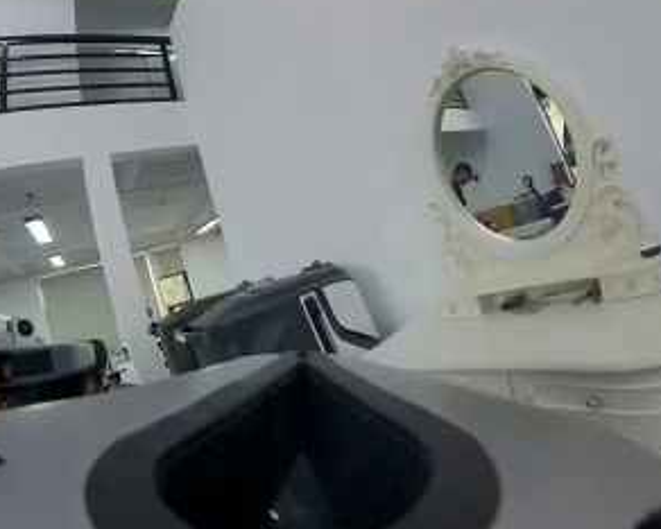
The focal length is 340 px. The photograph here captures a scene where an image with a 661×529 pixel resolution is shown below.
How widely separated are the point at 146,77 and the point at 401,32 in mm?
2773

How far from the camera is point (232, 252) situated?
8.889ft

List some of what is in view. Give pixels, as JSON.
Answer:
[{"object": "drawers", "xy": [603, 392]}]

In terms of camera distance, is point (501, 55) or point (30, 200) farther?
point (30, 200)

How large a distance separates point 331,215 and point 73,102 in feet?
8.348

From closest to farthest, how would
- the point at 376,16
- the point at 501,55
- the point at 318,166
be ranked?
the point at 501,55
the point at 376,16
the point at 318,166

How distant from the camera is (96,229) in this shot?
219.9cm

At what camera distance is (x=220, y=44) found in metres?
2.010

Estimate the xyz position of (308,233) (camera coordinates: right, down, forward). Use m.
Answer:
(-0.116, -0.164, 1.865)

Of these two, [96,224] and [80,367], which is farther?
[96,224]

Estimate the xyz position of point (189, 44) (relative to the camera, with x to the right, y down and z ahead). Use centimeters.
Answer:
(-121.4, -185.2, 236.3)

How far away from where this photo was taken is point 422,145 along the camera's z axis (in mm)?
1174

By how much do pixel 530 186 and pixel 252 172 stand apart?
166.0 cm

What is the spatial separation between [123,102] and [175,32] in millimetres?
887

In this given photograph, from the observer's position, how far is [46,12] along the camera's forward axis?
2.212 m

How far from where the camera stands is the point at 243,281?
8.175 ft

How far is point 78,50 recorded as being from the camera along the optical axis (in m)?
2.306

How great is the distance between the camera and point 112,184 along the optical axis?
2.293 metres
